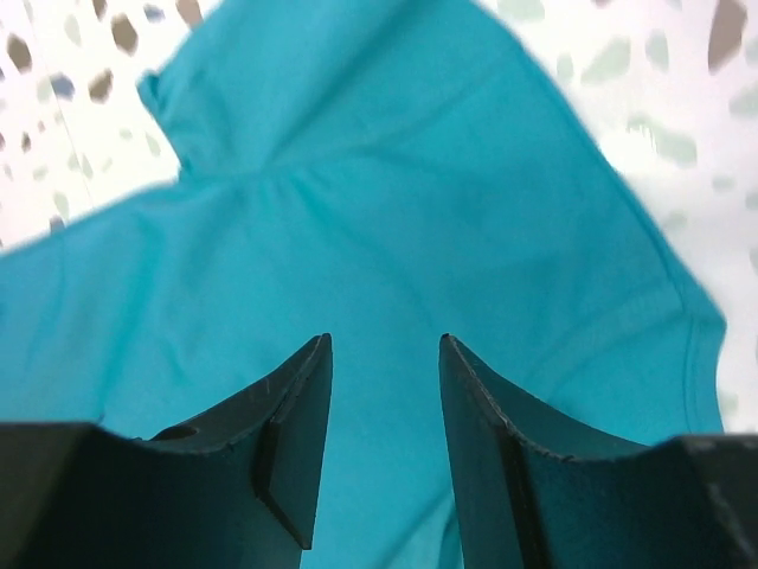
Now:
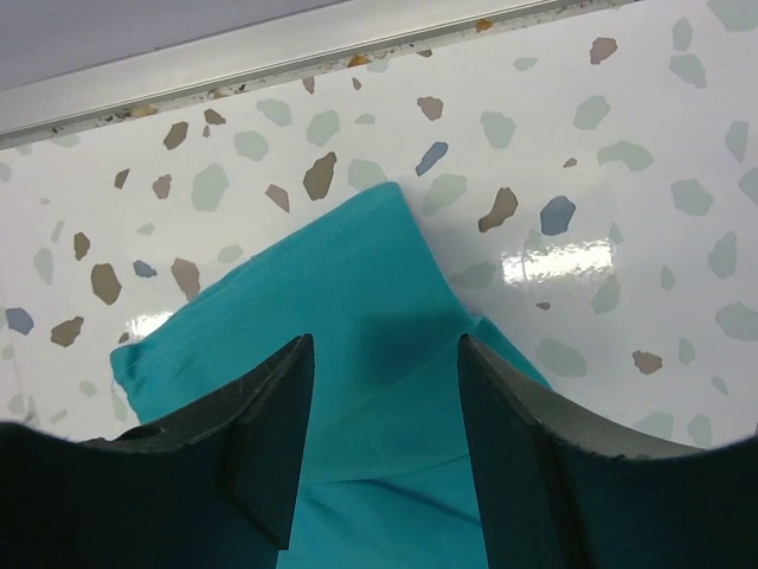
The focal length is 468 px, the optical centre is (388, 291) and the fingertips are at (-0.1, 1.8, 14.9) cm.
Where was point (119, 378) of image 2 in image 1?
[145, 101]
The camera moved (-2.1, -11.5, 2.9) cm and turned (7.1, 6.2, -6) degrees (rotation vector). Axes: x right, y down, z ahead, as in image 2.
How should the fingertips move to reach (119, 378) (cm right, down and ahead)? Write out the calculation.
Same point in image 1: (145, 101)
Lens distortion: small
Corrected for the turn = (145, 101) rotated by (-7.1, -6.2, 6) degrees = (109, 129)
Parallax in y = 129 − 378 = -249 px
Pixels from centre = 129 − 291 = -162 px
Depth = (focal length × move down − pixels from centre × move ahead) / parallax = (468 × (-11.5) − (-162) × 2.9) / (-249) = (-5382 − (-469.8)) / (-249) = -4912.2 / (-249) = 19.7 cm
Right of the camera ≈ -11.5 cm
Down from the camera ≈ 3.7 cm
From the fingertips = (right, down, depth) − fingertips = (-11.5, 3.7, 19.7) − (-0.1, 1.8, 14.9) = (-11.4, 1.9, 4.8) cm
Between the fingers? no
